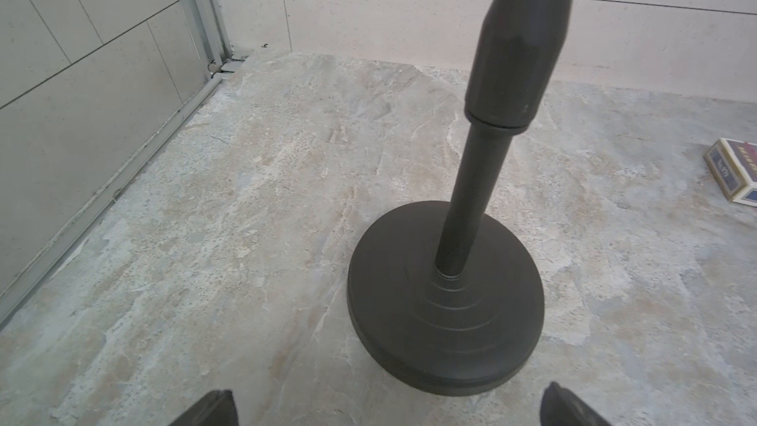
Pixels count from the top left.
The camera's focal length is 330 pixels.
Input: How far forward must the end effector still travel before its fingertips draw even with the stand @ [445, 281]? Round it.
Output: 8 cm.
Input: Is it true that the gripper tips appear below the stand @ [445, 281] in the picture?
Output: Yes.
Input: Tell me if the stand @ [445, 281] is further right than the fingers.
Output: Yes.
